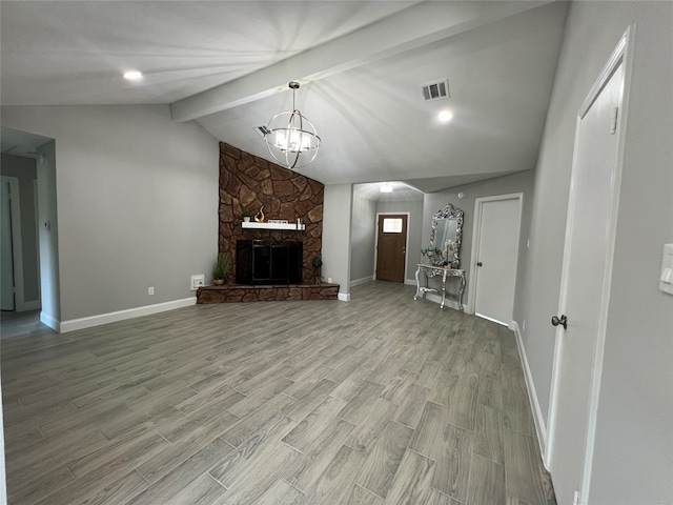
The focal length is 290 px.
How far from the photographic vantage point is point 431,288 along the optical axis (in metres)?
5.93

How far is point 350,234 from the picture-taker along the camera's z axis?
578 cm

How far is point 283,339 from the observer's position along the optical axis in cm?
352

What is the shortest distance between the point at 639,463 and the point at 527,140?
3.60 meters

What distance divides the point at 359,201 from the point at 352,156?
3.06m

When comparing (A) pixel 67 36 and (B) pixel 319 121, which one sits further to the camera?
(B) pixel 319 121

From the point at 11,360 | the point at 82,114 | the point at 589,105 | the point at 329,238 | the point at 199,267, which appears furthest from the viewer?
the point at 329,238

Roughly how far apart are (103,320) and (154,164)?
2255 mm

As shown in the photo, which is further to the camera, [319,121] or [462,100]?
[319,121]

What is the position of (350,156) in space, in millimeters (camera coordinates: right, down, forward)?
(233, -1581, 4703)

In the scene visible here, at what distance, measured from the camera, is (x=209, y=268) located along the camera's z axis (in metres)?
5.14

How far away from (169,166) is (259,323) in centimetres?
276

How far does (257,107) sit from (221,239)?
244 cm

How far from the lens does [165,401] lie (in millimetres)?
2195

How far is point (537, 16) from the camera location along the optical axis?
2.12 metres

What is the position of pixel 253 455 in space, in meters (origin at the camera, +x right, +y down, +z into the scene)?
(-0.50, 1.22, 1.72)

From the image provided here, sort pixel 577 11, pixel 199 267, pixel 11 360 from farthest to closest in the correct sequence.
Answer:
pixel 199 267
pixel 11 360
pixel 577 11

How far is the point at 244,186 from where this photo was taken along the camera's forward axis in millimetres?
5473

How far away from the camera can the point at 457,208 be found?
538 cm

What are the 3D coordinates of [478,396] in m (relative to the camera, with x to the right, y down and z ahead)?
(1.21, 1.21, 2.42)

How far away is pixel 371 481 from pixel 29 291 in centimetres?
576

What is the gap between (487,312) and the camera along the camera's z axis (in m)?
4.75

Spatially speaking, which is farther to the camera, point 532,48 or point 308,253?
point 308,253
